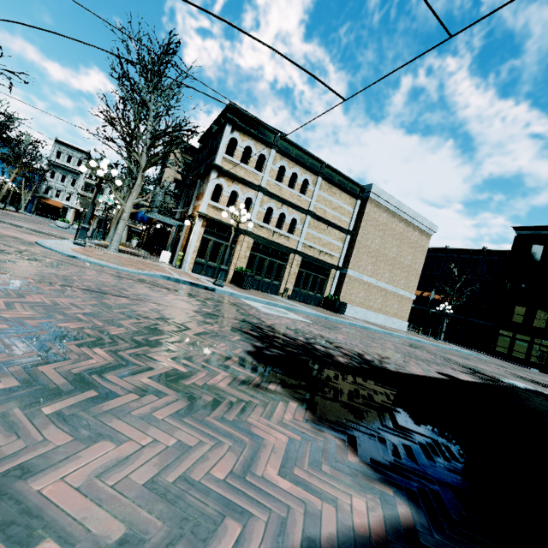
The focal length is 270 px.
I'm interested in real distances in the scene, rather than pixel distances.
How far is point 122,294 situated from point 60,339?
2.70 metres

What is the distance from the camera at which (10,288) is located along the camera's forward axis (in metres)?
3.38

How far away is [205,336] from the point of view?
380 centimetres

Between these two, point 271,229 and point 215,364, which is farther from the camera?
point 271,229

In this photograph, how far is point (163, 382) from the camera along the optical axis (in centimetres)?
217

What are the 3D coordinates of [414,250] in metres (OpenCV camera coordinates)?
(13.01, -2.18, 25.31)

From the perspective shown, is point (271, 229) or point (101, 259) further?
point (271, 229)

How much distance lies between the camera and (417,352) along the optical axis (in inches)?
414

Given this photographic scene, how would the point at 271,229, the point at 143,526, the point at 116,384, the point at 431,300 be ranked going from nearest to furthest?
the point at 143,526, the point at 116,384, the point at 271,229, the point at 431,300

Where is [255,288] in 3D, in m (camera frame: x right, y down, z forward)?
(-1.20, 0.92, 17.92)

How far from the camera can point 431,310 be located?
41.4 metres

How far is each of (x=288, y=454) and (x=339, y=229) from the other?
1986 centimetres

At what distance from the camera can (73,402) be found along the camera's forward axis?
5.26 feet

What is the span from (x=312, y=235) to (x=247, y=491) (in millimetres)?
18704

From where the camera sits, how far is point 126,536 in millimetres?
972

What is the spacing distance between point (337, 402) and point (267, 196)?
15.8 m

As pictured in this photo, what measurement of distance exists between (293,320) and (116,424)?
7.38 m

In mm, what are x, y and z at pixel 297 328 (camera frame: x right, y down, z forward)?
(629, 1452, 7316)

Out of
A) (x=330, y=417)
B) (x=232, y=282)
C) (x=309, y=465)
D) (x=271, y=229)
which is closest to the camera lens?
(x=309, y=465)

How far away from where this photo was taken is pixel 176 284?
29.4 feet

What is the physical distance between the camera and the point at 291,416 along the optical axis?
7.30 ft

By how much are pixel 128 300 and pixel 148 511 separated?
4029 mm

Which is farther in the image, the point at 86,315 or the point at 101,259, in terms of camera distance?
the point at 101,259
